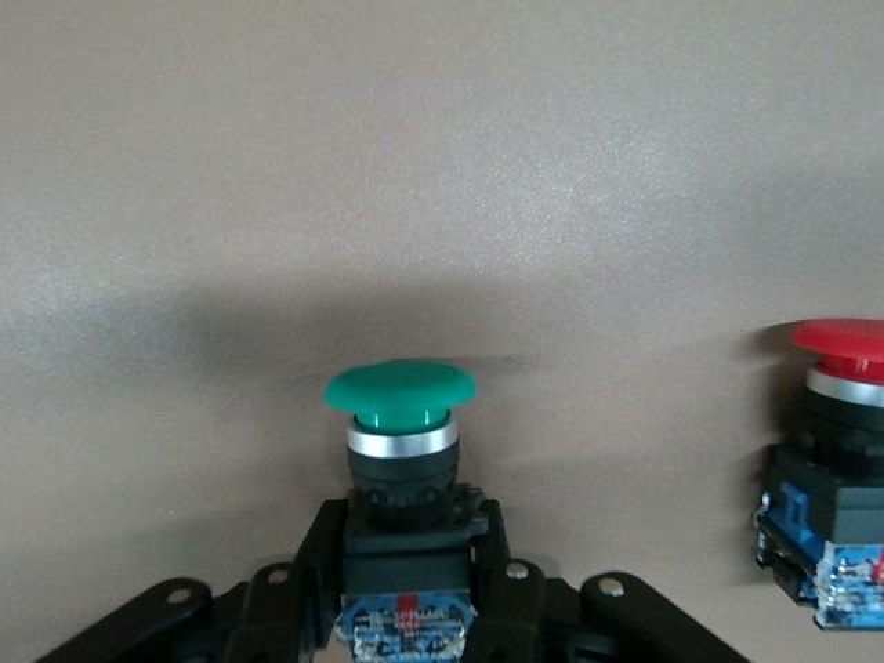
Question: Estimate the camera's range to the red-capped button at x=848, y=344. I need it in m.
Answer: 0.132 meters

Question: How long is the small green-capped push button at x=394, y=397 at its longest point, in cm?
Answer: 3.6 centimeters

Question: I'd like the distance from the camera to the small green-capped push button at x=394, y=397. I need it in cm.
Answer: 12.9 centimeters

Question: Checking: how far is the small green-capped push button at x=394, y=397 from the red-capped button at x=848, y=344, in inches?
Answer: 4.5 inches

